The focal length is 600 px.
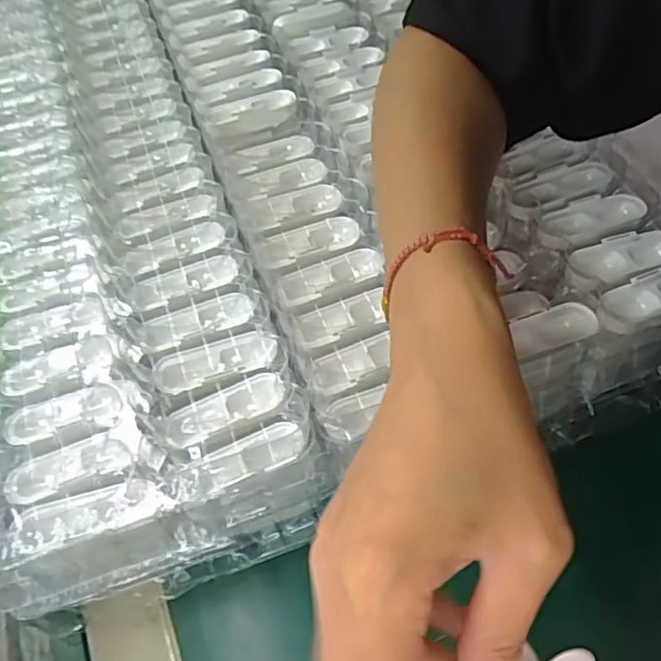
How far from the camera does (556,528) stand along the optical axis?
159 mm

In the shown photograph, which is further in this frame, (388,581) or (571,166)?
(571,166)

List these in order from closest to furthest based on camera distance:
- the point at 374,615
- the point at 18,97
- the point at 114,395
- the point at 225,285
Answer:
the point at 374,615 < the point at 114,395 < the point at 225,285 < the point at 18,97

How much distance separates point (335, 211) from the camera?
0.38 meters

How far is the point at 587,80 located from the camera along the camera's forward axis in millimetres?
256

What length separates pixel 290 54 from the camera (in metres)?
0.48

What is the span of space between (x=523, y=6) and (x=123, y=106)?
32.5cm

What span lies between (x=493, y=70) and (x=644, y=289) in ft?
0.44

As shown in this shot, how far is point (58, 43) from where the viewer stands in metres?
0.53

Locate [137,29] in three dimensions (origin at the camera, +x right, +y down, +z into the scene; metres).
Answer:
(-0.160, -0.251, 0.551)

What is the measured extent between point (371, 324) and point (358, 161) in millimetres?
124

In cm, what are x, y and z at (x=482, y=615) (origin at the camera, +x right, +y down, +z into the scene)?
(4.5, 8.3, 16.3)

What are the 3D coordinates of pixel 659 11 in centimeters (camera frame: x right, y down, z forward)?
(12.4, -11.8, 22.6)

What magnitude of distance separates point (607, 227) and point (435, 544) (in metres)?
0.25

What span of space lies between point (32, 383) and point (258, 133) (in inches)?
8.88

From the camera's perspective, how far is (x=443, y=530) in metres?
0.15

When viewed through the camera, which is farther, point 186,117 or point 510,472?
point 186,117

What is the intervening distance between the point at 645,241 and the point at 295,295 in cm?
19.8

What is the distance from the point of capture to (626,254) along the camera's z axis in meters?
0.32

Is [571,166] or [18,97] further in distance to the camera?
[18,97]

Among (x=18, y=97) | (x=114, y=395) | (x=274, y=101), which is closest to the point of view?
(x=114, y=395)

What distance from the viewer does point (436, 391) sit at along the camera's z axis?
181mm

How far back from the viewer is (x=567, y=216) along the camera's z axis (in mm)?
345
